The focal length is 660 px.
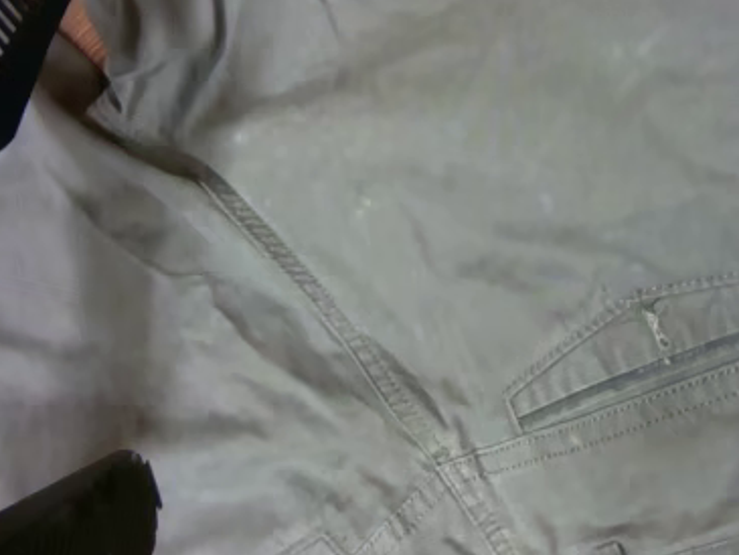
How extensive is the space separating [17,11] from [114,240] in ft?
0.591

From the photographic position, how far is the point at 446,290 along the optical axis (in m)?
0.284

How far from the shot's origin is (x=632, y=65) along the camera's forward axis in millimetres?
231

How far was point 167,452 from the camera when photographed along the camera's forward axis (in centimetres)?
39.9

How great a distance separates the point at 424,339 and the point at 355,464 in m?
0.075

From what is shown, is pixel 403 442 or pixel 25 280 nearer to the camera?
pixel 403 442

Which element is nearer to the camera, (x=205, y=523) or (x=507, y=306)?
(x=507, y=306)

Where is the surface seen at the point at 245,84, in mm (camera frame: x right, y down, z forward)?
(-61, -99, 342)

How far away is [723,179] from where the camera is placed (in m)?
0.216

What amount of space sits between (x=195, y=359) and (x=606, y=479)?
0.751 ft

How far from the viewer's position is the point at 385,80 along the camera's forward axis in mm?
294

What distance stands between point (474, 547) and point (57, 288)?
0.310m

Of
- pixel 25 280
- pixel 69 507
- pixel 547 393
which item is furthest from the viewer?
pixel 25 280

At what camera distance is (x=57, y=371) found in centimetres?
45.4

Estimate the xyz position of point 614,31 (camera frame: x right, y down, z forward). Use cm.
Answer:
(9.2, -9.3, 23.3)

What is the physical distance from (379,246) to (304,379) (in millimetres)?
81

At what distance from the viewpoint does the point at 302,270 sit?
330mm

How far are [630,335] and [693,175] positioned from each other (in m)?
0.064

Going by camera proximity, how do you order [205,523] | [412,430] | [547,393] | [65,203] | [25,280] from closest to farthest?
[547,393], [412,430], [205,523], [65,203], [25,280]

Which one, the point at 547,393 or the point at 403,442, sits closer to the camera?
the point at 547,393

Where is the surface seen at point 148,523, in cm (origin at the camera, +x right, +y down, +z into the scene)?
(-3.1, 3.6, 10.2)

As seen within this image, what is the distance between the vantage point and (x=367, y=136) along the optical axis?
302 mm

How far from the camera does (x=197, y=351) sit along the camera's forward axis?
14.85 inches
